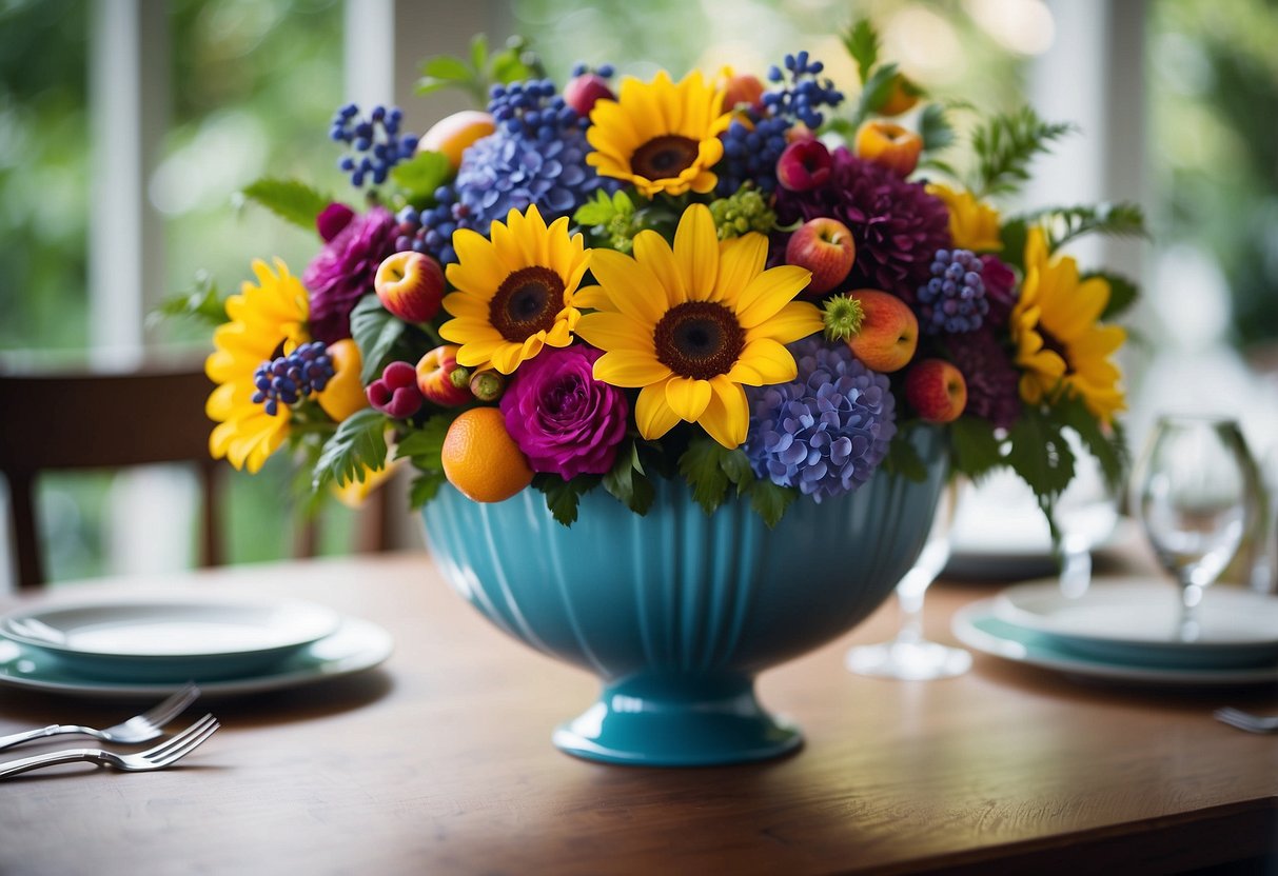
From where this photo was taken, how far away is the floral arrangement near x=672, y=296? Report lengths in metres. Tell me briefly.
Relative to the camera, the floral arrangement near x=672, y=296 sits at a depth of 1.166 metres.
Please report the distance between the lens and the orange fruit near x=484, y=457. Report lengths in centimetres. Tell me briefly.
Looking through the camera, the orange fruit near x=484, y=457 is about 114.6 centimetres away.
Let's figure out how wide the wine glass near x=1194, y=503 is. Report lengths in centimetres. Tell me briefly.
Width-wise, the wine glass near x=1194, y=503 comes in at 9.3 centimetres.
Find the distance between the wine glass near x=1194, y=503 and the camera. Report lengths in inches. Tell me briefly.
From the viewpoint of this photo, the wine glass near x=1194, y=503 is 57.4 inches away.
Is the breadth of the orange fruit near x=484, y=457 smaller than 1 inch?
nope
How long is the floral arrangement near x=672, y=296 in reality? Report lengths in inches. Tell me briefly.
The span of the floral arrangement near x=672, y=296 along its longest direction is 22.1 inches.
